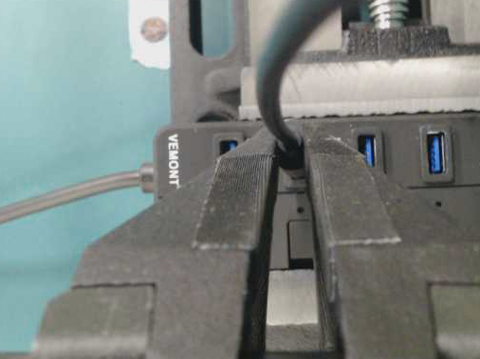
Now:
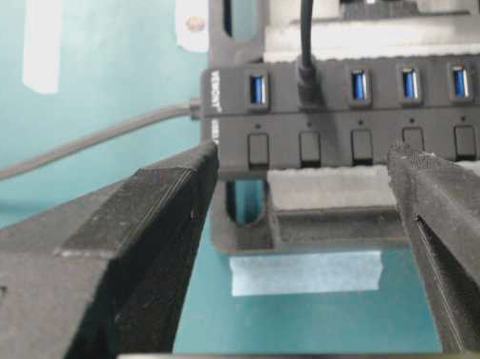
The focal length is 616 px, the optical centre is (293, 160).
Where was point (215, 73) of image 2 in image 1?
[173, 137]
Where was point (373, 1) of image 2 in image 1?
[388, 25]
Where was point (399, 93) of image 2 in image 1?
[422, 165]
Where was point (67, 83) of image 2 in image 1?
out of view
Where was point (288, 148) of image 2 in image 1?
[274, 241]
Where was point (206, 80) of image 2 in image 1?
[161, 145]
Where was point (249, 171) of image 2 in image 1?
hidden
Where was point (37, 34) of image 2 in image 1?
out of view
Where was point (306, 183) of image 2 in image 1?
[296, 289]
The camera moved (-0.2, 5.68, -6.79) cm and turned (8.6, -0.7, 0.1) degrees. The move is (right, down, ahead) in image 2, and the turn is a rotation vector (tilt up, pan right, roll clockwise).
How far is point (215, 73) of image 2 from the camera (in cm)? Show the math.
In image 1: (173, 137)
Lens distortion: small
Corrected for the turn = (173, 137) rotated by (-8.6, 0.7, -0.1) degrees = (180, 230)
Parallax in y = 230 − 73 = 157 px
Pixels from centre = 230 − 160 = 70 px
Depth = (focal length × move down − pixels from centre × move ahead) / parallax = (616 × 5.68 − 70 × (-6.79)) / 157 = (3498.88 − (-475.3)) / 157 = 3974.18 / 157 = 25.3 cm
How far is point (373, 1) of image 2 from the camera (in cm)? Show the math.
In image 1: (388, 25)
Lens distortion: small
Corrected for the turn = (388, 25) rotated by (-8.6, 0.7, -0.1) degrees = (393, 119)
Parallax in y = 119 − 1 = 118 px
Pixels from centre = 119 − 160 = -41 px
Depth = (focal length × move down − pixels from centre × move ahead) / parallax = (616 × 5.68 − (-41) × (-6.79)) / 118 = (3498.88 − 278.39) / 118 = 3220.49 / 118 = 27.3 cm
